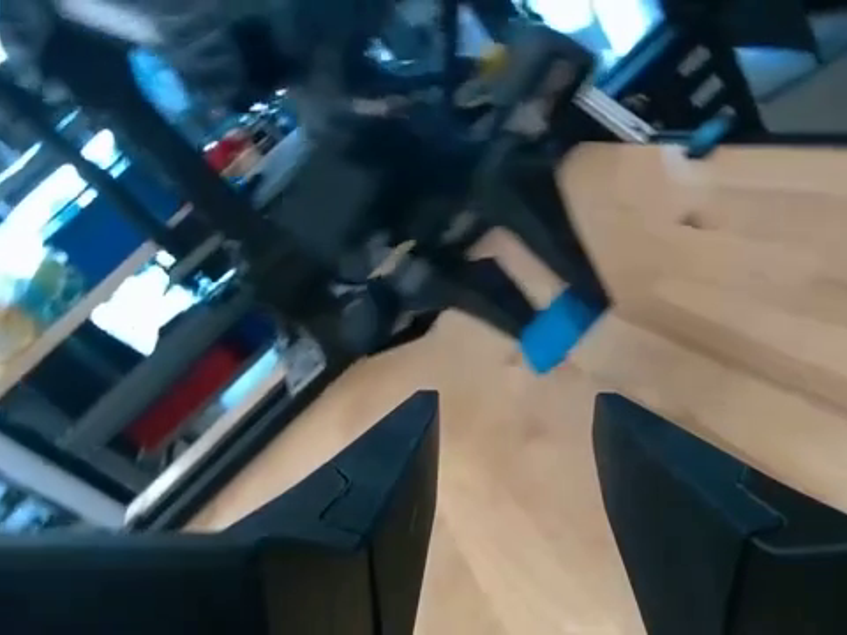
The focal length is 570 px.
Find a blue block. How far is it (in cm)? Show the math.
Location: (558, 328)
Edge pixels: (529, 362), (581, 299)
Span in the image = √((581 - 529)² + (362 - 299)²) = 82 px
True span ≈ 3.6 cm
Distance from the camera = focal length × true span / span in the image = 570 × 3.6 / 82 = 25.0 cm
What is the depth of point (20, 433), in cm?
205.2
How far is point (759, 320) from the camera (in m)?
0.336
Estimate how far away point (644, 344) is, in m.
0.381
